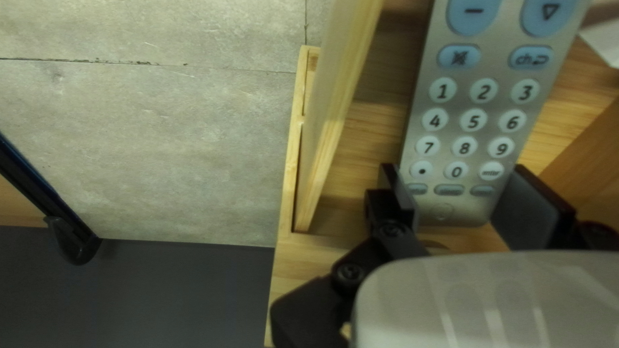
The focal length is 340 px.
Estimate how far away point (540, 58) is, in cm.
11.9
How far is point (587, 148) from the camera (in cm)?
18.7
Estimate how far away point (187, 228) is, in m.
0.479
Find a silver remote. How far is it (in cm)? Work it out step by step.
Position in the image: (474, 139)
Edges: (414, 92), (536, 118)
Size in pixels = sqrt((536 - 414)**2 + (118 - 92)**2) = 125 px
Physical size ~ 4.8 cm
Distance = focal length * physical size / size in pixels = 340 * 4.8 / 125 = 13.1 cm
